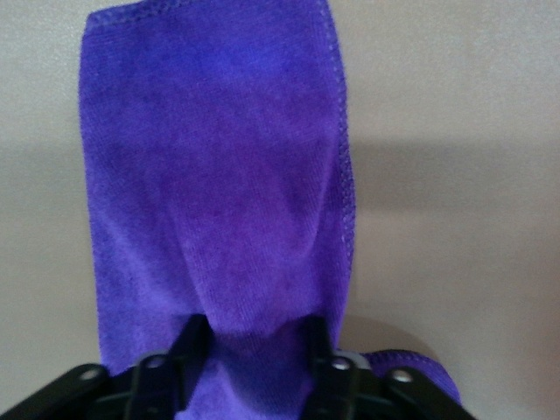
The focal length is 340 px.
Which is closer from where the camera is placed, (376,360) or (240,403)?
(240,403)

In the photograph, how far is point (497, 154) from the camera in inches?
5.66

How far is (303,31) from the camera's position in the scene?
0.413ft

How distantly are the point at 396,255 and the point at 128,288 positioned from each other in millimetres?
123

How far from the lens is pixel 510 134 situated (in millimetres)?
141

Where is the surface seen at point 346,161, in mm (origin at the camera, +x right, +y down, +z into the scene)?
(27, -21, 142)

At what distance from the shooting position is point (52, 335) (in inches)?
6.67

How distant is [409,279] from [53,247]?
168mm

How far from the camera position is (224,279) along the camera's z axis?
13.2 cm

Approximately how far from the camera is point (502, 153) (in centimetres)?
14.4

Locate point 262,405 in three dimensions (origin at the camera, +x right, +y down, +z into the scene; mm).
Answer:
(-8, 82, 141)

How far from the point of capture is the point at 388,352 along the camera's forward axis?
0.171 m

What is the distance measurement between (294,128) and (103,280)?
0.355ft

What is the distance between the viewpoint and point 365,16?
0.128 metres

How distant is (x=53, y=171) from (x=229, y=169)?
7.9 cm

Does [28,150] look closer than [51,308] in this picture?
Yes

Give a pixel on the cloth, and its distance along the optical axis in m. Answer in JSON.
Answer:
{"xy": [220, 175], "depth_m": 0.133}

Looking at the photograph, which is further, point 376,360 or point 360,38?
point 376,360
